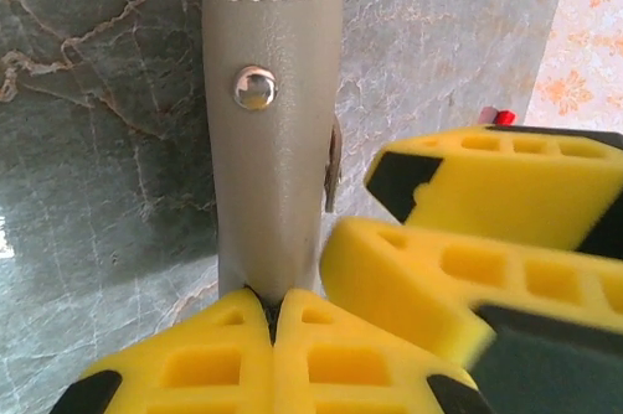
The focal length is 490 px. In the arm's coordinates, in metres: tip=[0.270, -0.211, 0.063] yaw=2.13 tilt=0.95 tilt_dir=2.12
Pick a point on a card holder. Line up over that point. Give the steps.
Card holder: at (272, 149)
Going straight down, the gripper lands at: (102, 224)
Offset right in the image ~ 0.005 m
Offset up in the image ~ 0.034 m
Image right, in the arm's axes = (cos(yaw), sin(yaw)) = (cos(2.13), sin(2.13)) = (-0.531, 0.848)
Image up, in the arm's axes = (-sin(yaw), cos(yaw)) = (-0.848, -0.531)
Move = offset right * image right + offset up * image up = 0.005 * (-0.531, 0.848) + 0.034 * (-0.848, -0.531) = (-0.031, -0.014) m
Target = tip + move = (0.270, -0.211) + (-0.031, -0.014) = (0.239, -0.225) m
Length of the move = sqrt((-0.031)**2 + (-0.014)**2) = 0.034 m
Lined up before moving (within 0.02 m)? 0.034 >= 0.02, so no
